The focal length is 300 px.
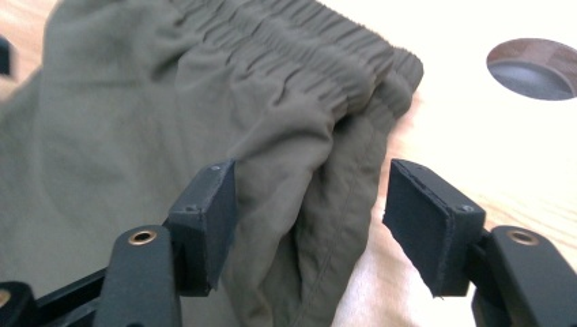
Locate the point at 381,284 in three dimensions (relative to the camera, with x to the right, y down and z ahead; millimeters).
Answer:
(37, 47, 116)

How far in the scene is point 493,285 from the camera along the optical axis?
5.9cm

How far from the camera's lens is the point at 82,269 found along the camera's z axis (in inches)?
4.69

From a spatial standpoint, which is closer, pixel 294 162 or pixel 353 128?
pixel 294 162

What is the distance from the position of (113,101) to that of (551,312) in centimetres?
18.7

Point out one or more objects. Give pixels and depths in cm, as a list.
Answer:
- waistband (320,51): 14.0 cm

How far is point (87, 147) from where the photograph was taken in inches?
5.73

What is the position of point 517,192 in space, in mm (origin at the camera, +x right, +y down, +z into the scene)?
(99, 13, 126)

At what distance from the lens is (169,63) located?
0.540 feet

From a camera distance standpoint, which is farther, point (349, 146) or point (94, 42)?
point (94, 42)

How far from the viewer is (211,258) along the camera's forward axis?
71 mm

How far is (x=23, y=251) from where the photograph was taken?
0.128 meters

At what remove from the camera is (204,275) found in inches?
2.68

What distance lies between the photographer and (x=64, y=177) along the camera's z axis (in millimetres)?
142

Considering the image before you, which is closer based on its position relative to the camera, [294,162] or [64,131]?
[294,162]

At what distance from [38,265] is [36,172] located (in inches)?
2.02

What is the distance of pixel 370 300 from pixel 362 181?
0.046 meters

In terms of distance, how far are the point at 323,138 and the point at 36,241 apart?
133 millimetres
